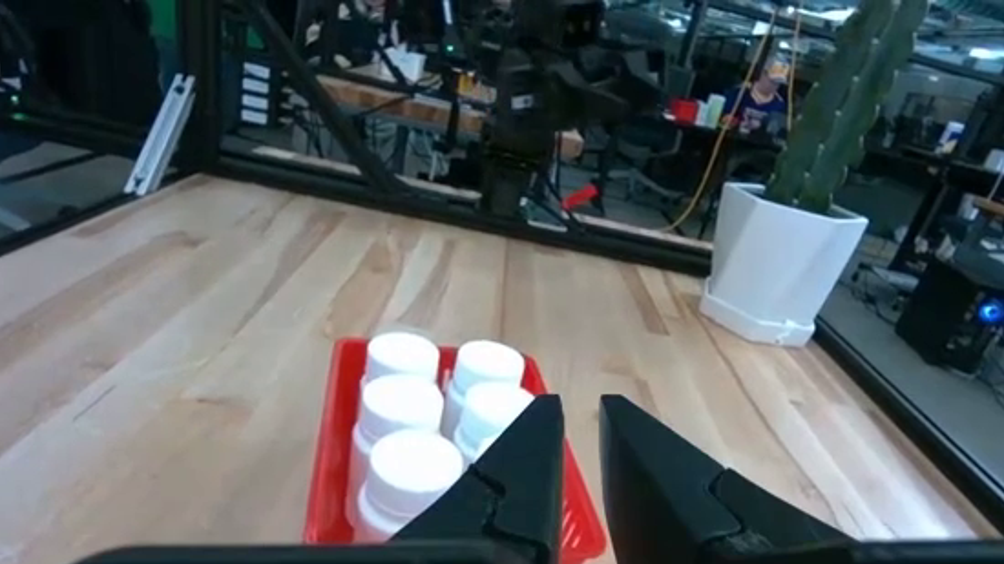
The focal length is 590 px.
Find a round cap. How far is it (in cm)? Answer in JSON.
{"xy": [400, 353], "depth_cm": 29.9}
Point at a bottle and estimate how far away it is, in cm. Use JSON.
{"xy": [417, 462], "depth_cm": 22.9}
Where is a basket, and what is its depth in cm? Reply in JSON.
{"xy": [583, 513], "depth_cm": 24.2}
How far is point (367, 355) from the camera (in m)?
0.294
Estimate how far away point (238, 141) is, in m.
0.772
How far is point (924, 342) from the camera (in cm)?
306.0
